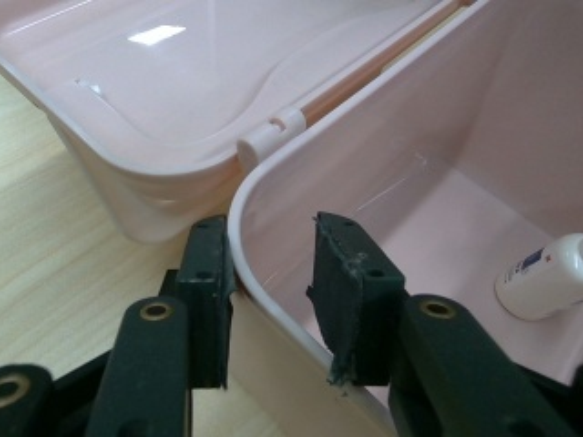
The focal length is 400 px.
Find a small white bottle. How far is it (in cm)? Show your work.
Pixel: (556, 274)
Edge pixels: (554, 242), (578, 302)
Span in the image = √((578 − 554)² + (302 − 242)²) = 65 px
Actual span ≈ 3.1 cm
Distance from the camera = focal length × actual span / span in the image = 400 × 3.1 / 65 = 19.1 cm
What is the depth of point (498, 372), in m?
0.053
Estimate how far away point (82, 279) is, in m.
0.215
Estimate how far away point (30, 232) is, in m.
0.226
